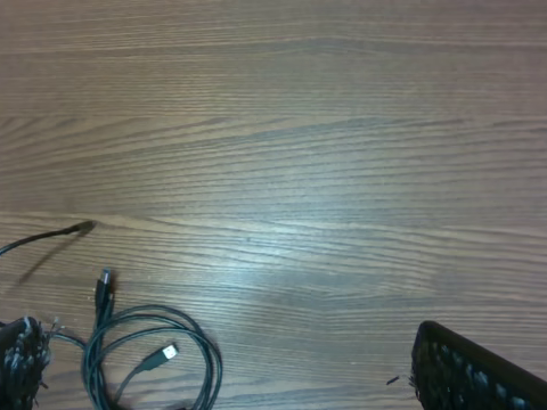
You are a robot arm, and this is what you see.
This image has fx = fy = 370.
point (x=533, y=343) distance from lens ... 38.6 centimeters
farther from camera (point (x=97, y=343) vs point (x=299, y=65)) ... point (x=299, y=65)
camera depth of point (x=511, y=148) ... 42.1 centimeters
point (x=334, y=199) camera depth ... 41.1 centimeters
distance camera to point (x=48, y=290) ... 39.4 centimeters
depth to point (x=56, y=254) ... 40.2 centimeters
